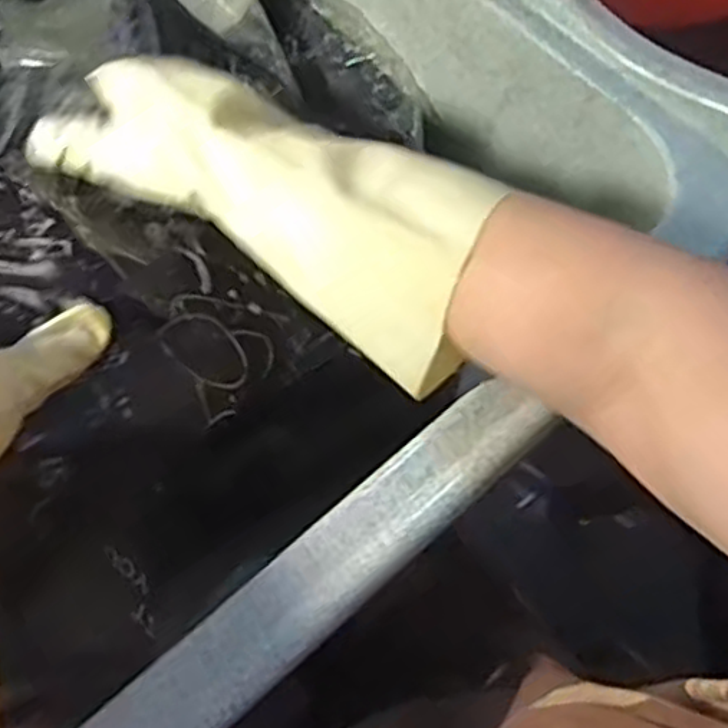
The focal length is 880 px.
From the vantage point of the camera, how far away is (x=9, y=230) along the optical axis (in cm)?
39.5

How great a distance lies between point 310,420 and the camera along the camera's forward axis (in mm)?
553

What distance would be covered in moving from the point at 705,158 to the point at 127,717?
0.407 m

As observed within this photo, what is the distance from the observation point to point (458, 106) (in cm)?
60.6

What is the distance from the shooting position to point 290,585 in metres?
0.382

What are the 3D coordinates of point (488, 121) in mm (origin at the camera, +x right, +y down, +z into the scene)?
(80, -161, 595)

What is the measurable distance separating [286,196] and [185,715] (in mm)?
228

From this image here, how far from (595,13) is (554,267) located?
24.5cm

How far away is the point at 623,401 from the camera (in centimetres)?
34.0

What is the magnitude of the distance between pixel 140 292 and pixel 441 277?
0.461 ft

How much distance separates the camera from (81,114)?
1.505ft

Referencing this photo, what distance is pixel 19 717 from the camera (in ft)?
1.229

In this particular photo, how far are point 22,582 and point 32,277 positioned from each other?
0.446ft

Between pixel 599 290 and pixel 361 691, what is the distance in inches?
14.00

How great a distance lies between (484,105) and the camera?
58.9 centimetres

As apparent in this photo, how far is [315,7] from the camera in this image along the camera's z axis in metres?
0.625

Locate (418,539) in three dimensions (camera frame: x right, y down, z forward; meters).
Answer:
(0.021, 0.075, 0.399)

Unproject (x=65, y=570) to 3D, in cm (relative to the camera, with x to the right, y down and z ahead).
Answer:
(-13.7, 9.5, 39.4)
